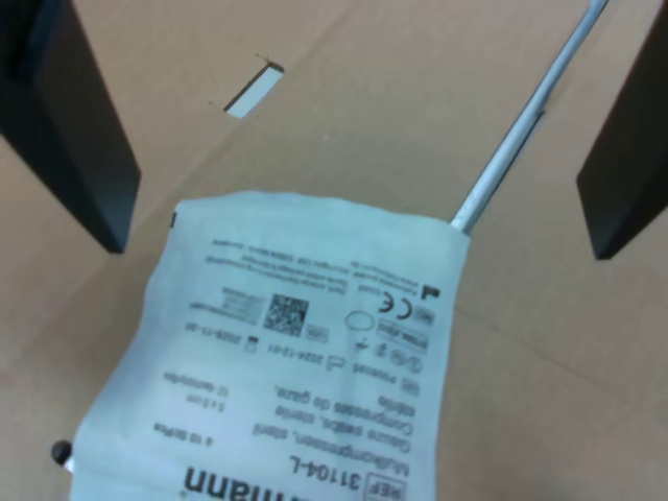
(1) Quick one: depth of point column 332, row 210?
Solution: 15.4cm
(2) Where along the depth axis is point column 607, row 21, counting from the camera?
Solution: 23.3cm
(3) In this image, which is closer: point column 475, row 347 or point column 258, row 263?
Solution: Point column 258, row 263
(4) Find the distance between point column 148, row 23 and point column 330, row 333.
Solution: 15.5cm
